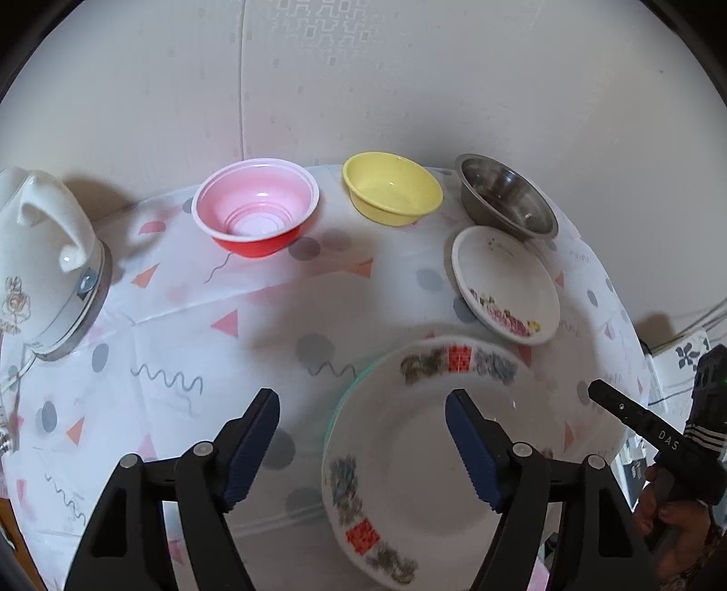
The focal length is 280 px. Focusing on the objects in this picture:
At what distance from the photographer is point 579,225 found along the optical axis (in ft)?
2.488

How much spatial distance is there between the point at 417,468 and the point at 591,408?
25.9cm

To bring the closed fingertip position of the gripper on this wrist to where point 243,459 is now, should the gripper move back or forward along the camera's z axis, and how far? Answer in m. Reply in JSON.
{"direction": "back", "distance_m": 0.060}

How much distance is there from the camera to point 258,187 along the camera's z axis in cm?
25.4

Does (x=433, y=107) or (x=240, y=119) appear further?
(x=433, y=107)

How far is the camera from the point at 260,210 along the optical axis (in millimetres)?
272

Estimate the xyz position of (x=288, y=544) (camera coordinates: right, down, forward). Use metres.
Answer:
(-0.051, 0.162, 0.144)

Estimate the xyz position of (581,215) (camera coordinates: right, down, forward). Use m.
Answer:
(0.826, -0.376, 0.746)

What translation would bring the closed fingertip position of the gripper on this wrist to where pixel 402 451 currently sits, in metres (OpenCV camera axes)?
(0.030, 0.062, 0.050)

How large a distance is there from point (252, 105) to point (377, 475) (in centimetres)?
36.7

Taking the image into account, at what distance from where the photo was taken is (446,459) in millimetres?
186

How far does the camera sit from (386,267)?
10.64 inches

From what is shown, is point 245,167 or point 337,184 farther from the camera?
point 337,184

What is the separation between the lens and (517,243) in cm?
30.7

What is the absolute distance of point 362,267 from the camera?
0.264m

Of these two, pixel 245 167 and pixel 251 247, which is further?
pixel 245 167

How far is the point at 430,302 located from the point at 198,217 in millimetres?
224

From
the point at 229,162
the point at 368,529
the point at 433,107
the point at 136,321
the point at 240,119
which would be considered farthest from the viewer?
the point at 433,107

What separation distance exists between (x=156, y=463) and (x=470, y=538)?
230 millimetres

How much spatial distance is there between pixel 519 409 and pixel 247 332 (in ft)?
0.765

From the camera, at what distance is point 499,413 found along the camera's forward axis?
20.1 cm

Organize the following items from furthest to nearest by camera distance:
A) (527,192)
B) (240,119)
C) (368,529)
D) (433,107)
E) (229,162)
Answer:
(527,192), (433,107), (229,162), (240,119), (368,529)

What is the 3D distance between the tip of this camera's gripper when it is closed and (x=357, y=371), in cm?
8.6

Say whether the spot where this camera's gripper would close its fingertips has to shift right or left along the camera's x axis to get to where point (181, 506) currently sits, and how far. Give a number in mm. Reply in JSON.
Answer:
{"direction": "left", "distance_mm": 43}

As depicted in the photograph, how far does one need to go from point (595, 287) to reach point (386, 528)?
0.488 m

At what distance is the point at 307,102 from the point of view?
249 mm

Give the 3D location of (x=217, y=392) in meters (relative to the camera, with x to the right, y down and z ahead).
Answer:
(-0.107, 0.057, 0.184)
